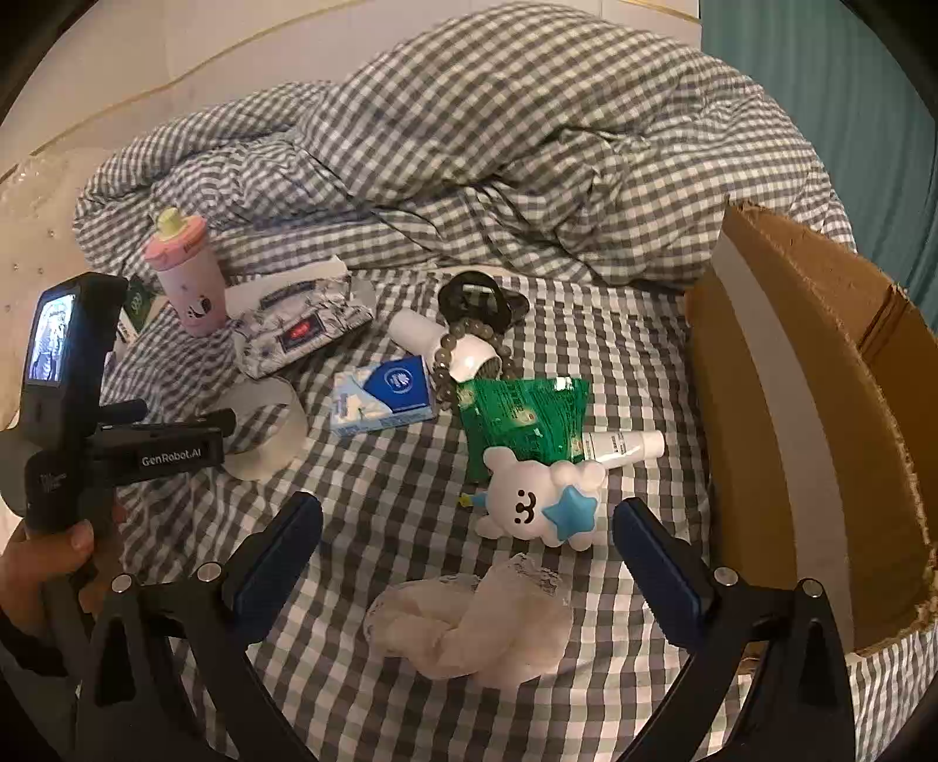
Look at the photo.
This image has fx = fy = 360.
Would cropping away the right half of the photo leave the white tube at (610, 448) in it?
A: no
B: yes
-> A: no
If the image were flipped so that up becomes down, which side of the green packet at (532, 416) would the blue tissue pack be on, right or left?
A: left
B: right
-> A: left
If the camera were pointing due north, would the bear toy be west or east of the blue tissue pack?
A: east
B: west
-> A: east
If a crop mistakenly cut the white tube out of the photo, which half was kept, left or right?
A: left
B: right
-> A: left
